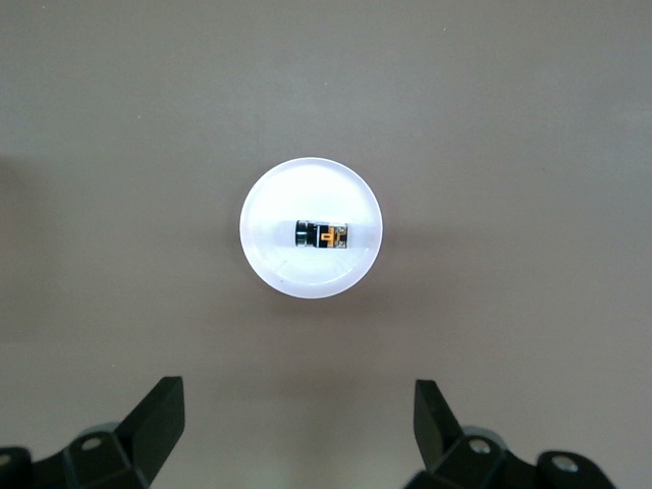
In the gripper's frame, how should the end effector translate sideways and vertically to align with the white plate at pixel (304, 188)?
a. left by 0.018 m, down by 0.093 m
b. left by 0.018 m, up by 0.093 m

b

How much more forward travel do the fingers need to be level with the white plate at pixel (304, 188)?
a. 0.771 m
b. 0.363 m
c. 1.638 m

b

